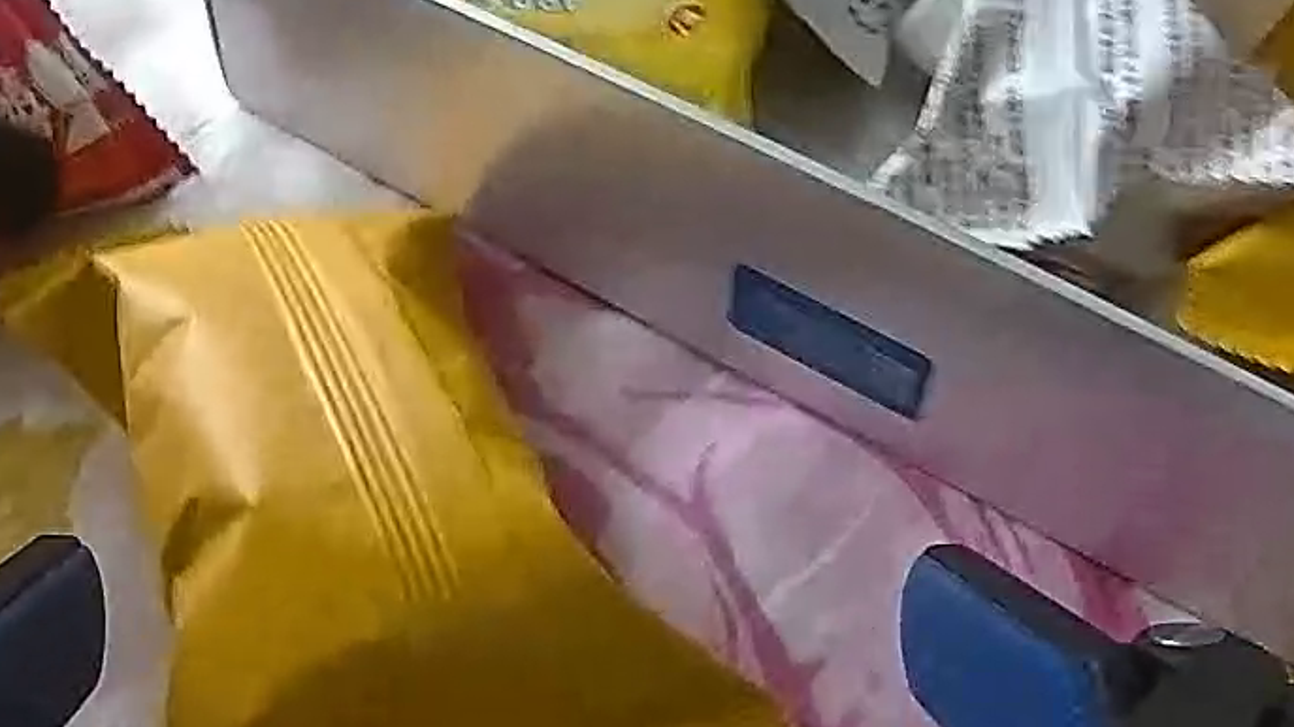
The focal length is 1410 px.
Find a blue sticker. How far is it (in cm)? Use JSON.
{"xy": [797, 326], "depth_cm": 19.3}
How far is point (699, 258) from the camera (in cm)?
19.9
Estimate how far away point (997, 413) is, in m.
0.178
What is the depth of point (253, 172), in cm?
24.7
